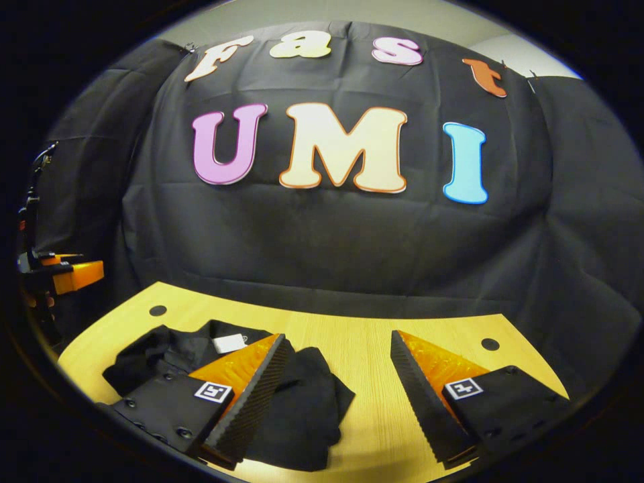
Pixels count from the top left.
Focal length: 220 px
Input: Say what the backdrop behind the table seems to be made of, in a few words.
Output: Black fabric
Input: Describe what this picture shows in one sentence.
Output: A fisheye view shows two gripper fingers above a light wooden table with a crumpled black cloth item on it, in front of a black curtain decorated with colorful letters.
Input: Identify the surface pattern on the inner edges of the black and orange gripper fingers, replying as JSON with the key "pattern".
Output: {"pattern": "ridged"}
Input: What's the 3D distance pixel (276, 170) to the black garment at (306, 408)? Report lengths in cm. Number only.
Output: 66.1
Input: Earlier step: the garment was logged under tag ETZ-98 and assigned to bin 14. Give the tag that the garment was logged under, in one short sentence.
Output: The garment was logged under tag ETZ-98.
